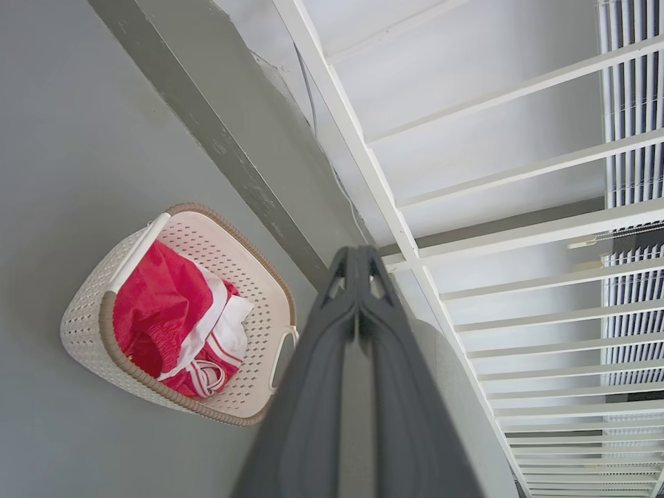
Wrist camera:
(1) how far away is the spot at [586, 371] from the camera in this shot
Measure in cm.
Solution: About 116.2 cm.
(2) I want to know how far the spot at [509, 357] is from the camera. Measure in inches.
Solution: Somewhere near 51.1 in.
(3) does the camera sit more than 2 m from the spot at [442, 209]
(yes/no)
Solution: no
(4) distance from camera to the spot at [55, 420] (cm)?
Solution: I'd estimate 38.8 cm.
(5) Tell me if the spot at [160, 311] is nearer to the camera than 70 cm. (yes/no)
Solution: yes
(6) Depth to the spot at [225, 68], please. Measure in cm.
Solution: I'd estimate 68.0 cm.
